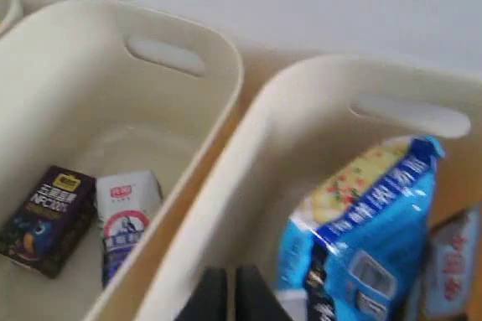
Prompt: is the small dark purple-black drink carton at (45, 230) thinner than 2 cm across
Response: no

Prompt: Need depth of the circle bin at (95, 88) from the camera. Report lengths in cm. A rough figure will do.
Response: 36 cm.

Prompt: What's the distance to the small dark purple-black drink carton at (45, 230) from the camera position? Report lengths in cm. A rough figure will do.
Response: That's 34 cm.

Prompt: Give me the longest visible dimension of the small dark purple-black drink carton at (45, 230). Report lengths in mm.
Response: close to 88 mm

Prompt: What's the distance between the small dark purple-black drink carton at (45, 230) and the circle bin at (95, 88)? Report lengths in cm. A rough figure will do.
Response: The distance is about 13 cm.

